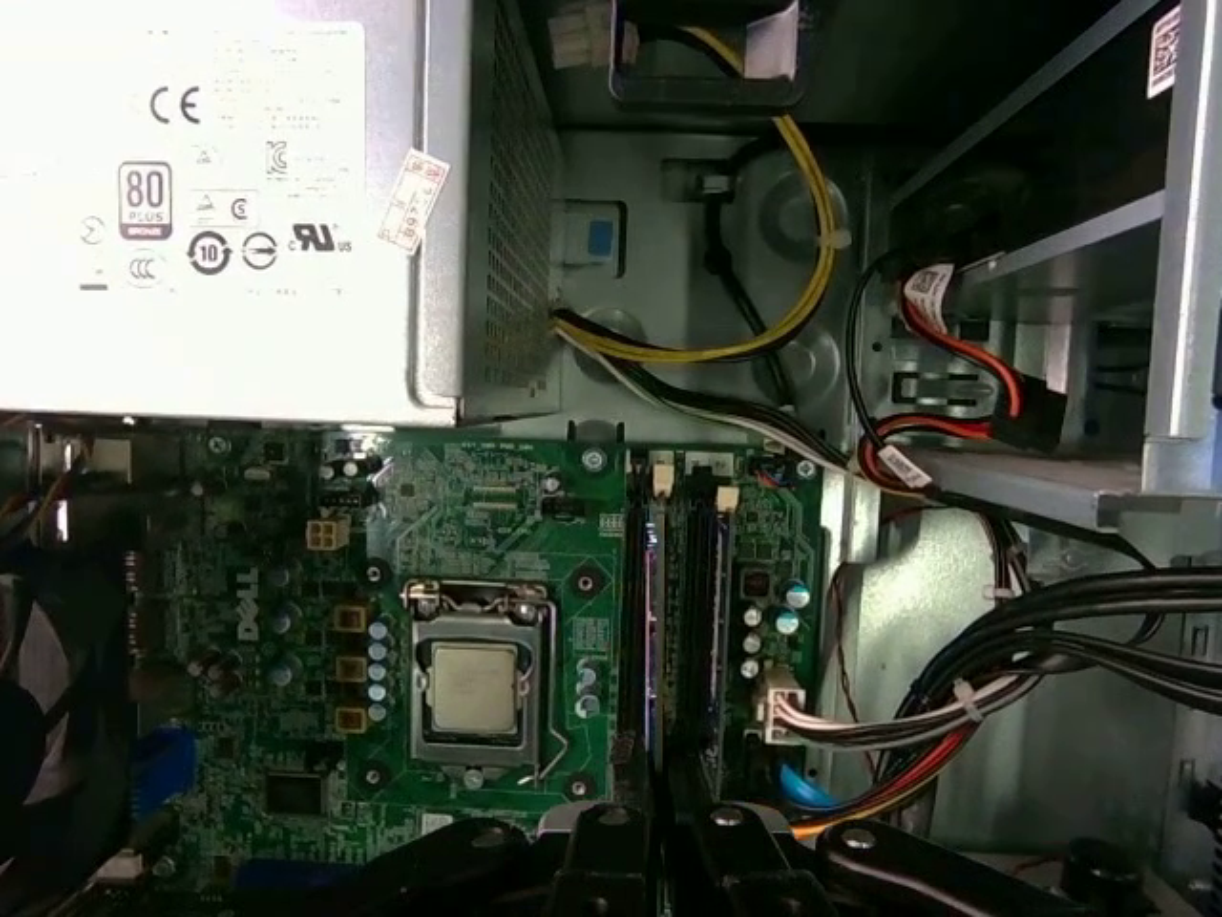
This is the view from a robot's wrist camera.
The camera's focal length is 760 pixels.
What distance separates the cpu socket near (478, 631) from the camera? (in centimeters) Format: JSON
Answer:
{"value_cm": 26.2}
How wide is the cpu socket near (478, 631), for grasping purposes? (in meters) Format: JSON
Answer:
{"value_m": 0.045}
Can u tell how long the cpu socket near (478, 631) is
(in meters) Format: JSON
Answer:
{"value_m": 0.066}
